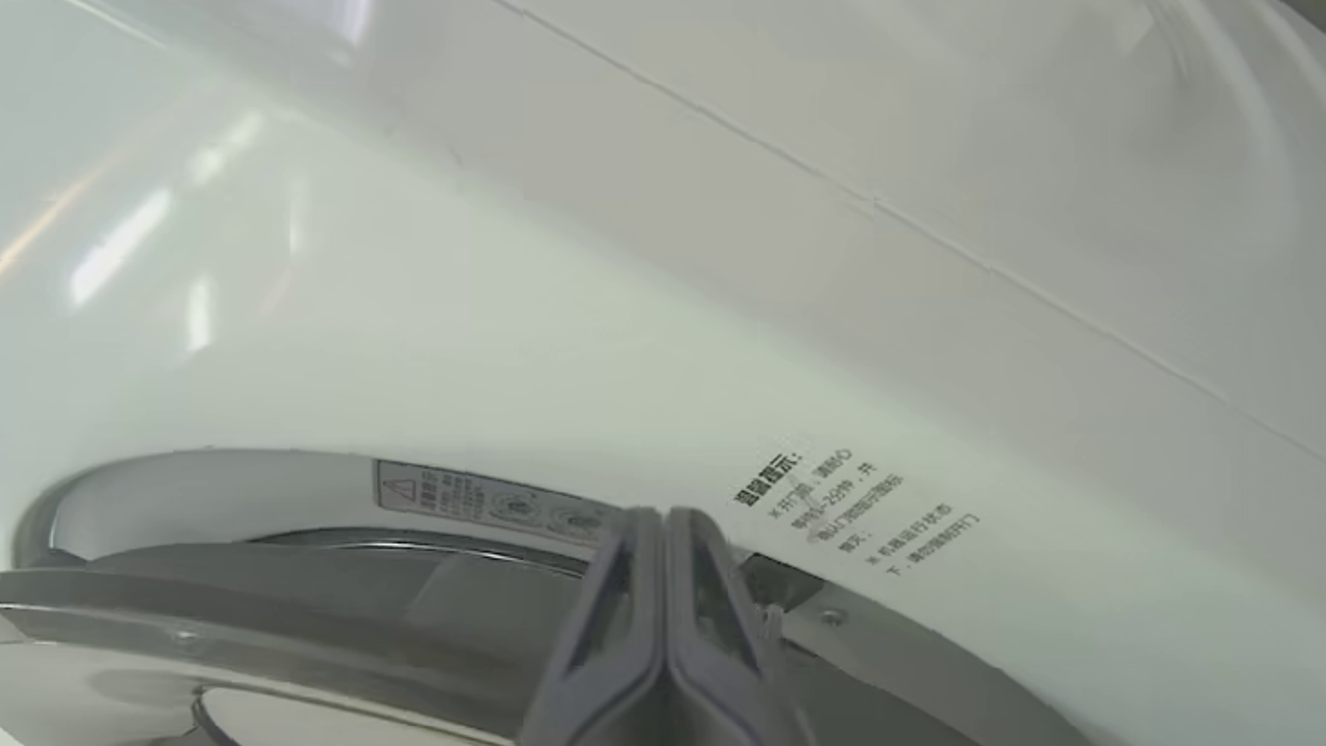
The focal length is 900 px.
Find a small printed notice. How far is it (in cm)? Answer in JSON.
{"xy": [870, 515], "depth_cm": 16.1}
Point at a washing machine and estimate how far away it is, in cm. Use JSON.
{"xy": [369, 150], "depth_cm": 12.2}
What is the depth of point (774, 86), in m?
0.170
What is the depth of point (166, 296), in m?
0.165
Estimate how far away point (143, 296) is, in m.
0.166
